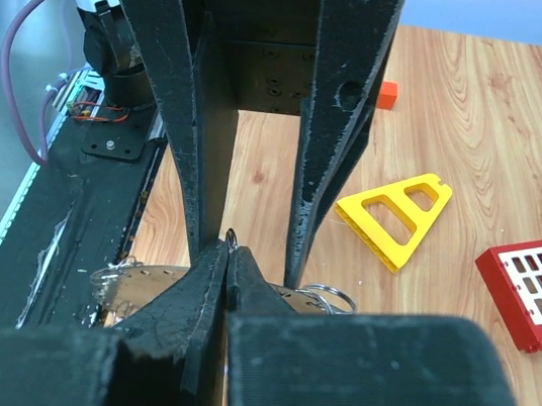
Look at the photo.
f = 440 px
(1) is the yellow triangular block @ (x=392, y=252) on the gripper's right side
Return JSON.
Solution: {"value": true}
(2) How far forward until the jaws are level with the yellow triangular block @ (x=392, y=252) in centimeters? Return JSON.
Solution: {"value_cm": 16}
